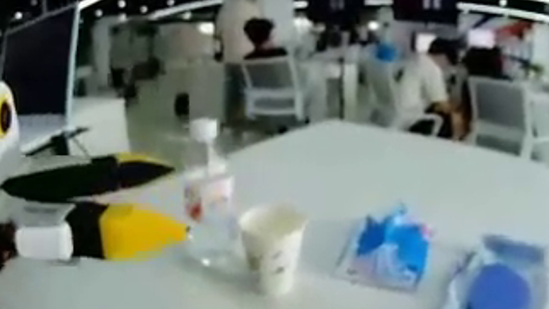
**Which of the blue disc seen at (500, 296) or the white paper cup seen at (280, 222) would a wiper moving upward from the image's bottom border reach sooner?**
the blue disc

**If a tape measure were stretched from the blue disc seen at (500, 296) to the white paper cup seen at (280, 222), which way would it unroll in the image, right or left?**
left

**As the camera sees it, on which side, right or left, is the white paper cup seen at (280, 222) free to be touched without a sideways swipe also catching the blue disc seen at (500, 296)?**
left

